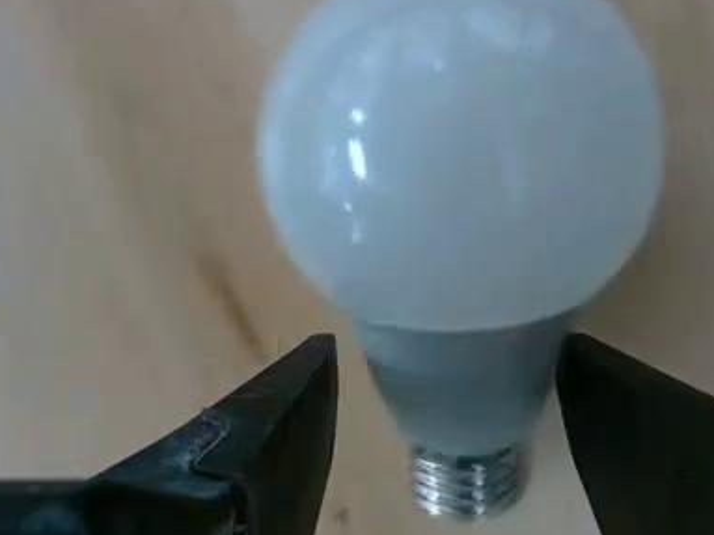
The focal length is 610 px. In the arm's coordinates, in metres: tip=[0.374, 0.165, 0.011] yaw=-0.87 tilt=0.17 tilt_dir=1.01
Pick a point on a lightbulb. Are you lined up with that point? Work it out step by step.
Lightbulb: pixel (461, 150)
Going straight down, the gripper lands at: (457, 363)
Gap right in the picture ≈ 0.000 m
Gap up in the picture ≈ 0.038 m
Picture right, in the arm's axes = (cos(yaw), sin(yaw)) = (cos(-0.87), sin(-0.87)) = (0.645, -0.764)
Picture up, in the arm's axes = (-sin(yaw), cos(yaw)) = (0.764, 0.645)
Move = gap right × picture right + gap up × picture up = 0.000 × (0.645, -0.764) + 0.038 × (0.764, 0.645) = (0.029, 0.025) m
New position = tip + move = (0.374, 0.165) + (0.029, 0.025) = (0.403, 0.190) m
Distance to move = √(0.029² + 0.025²) = 0.038 m
Lined up (within 0.02 m)? 0.038 ≥ 0.02, so no
